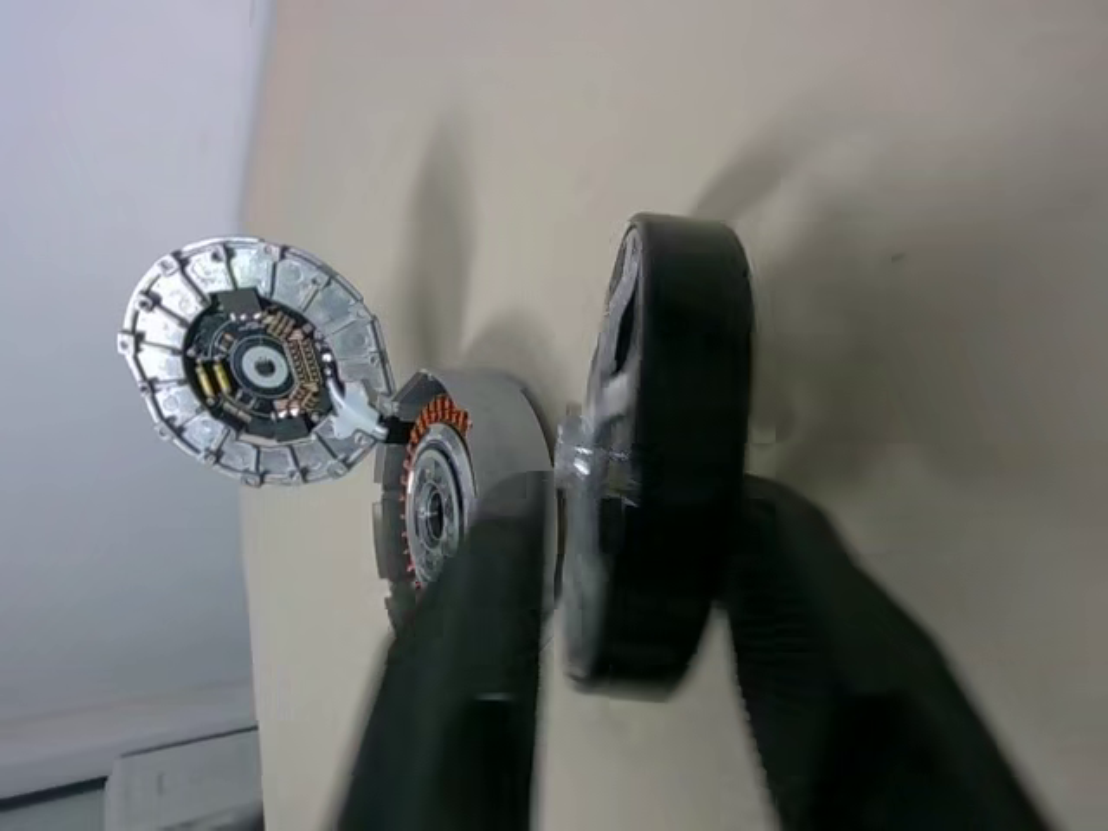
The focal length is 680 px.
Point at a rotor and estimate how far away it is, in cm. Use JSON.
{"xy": [667, 435], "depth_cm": 7.3}
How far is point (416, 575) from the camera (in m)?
0.24
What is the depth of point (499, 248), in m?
0.24
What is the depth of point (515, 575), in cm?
7.2
